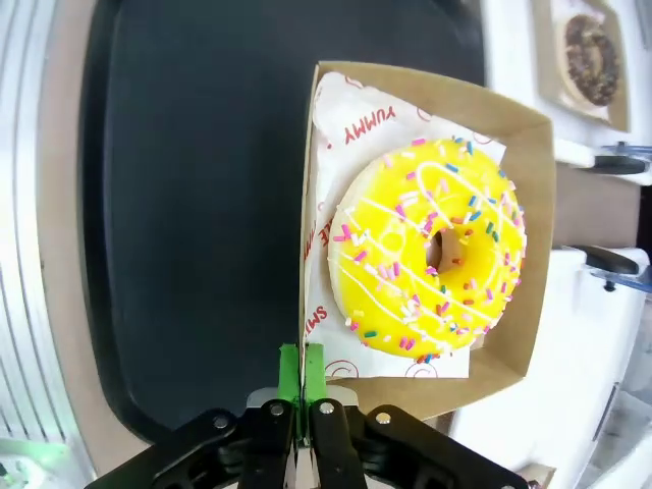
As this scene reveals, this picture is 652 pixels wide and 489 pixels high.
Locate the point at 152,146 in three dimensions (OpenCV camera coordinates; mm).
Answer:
(-103, -62, 195)

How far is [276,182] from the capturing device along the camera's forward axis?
0.22 m

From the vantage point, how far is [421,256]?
126 millimetres

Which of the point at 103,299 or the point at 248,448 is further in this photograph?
the point at 103,299

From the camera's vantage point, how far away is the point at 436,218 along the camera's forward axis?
4.91 inches

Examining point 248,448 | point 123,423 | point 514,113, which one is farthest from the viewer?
point 123,423

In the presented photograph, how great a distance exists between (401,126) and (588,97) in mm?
258

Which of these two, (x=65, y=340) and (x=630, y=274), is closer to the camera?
(x=65, y=340)

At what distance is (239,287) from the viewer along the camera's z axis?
0.23m

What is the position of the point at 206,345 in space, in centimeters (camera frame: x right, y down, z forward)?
(-7.8, 6.1, 22.5)

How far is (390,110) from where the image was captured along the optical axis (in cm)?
13.2

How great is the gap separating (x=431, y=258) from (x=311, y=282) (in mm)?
50

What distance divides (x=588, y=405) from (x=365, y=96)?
494 mm

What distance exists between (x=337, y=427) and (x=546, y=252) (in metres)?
0.13

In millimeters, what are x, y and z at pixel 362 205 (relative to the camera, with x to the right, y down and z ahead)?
(12, -15, 121)

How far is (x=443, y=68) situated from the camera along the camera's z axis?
0.23 m

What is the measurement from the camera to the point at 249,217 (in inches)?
8.60

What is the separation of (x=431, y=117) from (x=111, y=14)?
0.20 metres

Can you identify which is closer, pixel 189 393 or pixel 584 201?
pixel 189 393

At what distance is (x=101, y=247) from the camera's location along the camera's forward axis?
194mm

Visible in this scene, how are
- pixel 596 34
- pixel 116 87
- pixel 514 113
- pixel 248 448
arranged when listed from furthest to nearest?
pixel 596 34, pixel 116 87, pixel 514 113, pixel 248 448

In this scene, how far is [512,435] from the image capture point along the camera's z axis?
32.8 cm

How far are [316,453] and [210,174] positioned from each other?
172mm
